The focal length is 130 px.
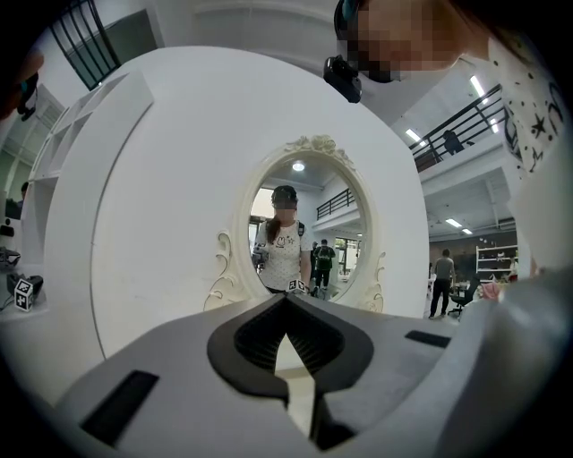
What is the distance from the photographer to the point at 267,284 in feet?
1.307

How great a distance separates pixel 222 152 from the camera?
1.410 ft

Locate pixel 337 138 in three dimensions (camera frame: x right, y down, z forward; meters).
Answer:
(0.246, -0.428, 0.547)

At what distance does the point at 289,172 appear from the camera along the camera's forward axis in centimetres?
48.2

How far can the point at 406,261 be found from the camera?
549 millimetres

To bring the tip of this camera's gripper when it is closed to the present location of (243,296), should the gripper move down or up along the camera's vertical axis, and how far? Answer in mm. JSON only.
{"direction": "down", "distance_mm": 144}

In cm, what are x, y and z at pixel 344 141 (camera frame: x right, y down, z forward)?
(27.9, -41.6, 55.3)

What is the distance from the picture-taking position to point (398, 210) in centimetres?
58.2

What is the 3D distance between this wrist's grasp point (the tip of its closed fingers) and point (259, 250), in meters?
0.311

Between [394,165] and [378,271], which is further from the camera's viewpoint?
[394,165]

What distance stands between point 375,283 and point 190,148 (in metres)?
0.893

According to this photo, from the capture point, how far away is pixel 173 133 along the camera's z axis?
16.31 inches

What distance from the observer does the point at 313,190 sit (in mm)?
508

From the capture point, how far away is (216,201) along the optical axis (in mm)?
404

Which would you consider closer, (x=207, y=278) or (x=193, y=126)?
(x=207, y=278)

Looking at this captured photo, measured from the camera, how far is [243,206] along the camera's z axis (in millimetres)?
391

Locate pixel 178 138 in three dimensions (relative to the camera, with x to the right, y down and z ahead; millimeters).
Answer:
(-451, -381, 415)

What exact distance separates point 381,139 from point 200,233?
1115 mm

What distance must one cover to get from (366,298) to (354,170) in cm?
51.1

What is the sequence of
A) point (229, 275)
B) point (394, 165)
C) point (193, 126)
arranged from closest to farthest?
point (229, 275) < point (193, 126) < point (394, 165)

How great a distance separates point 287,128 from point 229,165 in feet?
0.959

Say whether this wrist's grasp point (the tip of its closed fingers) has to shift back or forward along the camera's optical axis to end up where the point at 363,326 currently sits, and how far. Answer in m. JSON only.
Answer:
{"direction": "back", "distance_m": 0.059}

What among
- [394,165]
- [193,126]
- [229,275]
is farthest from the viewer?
[394,165]

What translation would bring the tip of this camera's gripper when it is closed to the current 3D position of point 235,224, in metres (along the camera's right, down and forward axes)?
(-0.152, -0.063, 0.266)

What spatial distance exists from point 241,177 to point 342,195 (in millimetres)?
398

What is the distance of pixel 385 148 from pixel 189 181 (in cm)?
104.8

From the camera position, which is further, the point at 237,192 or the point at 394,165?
the point at 394,165
